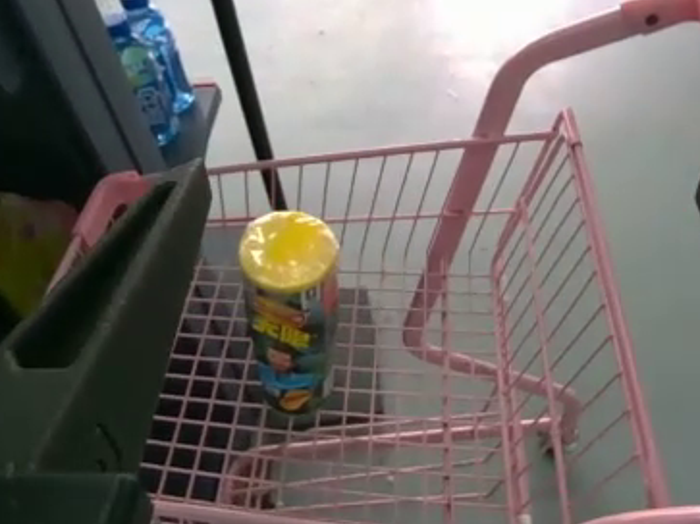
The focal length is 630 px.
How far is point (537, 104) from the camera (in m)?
1.81
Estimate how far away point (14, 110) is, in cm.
57.2
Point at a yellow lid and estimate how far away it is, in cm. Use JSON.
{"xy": [286, 249], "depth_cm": 44.2}
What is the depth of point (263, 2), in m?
2.27
